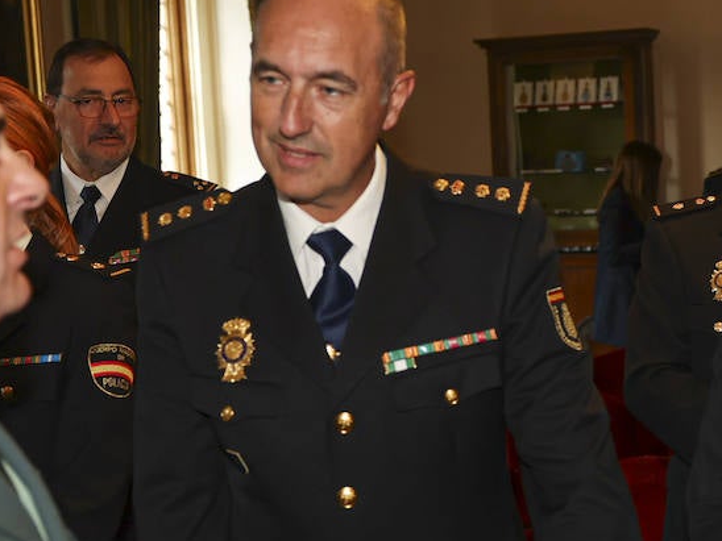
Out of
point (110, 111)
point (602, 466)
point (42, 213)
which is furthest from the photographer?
point (110, 111)

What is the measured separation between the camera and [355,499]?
1.93 metres

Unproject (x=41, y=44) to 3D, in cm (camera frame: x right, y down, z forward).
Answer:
(-141, -101, 661)

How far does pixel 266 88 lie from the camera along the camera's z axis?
2035 mm

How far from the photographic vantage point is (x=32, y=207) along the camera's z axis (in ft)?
4.33

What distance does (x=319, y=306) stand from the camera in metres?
2.07

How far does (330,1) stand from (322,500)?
2.29 ft

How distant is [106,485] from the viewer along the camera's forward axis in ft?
8.60

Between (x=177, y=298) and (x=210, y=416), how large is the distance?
0.62 ft

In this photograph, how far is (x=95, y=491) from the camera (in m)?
2.61

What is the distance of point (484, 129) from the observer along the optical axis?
31.6ft

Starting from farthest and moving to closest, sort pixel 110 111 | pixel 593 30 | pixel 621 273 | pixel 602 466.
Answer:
pixel 593 30 > pixel 621 273 > pixel 110 111 > pixel 602 466

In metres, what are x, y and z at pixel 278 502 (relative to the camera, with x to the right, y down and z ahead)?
(-0.11, 0.32, 1.98)

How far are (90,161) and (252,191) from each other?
2485mm

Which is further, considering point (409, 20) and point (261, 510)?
point (409, 20)

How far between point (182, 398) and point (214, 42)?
668 cm

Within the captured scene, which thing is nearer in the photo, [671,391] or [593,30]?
[671,391]

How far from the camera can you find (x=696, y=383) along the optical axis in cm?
307

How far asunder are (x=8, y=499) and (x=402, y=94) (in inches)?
40.0

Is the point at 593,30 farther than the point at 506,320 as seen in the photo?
Yes

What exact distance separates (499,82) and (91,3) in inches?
120

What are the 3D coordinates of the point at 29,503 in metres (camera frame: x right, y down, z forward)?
(-0.32, 0.23, 1.42)

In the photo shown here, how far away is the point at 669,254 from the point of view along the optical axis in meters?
3.38
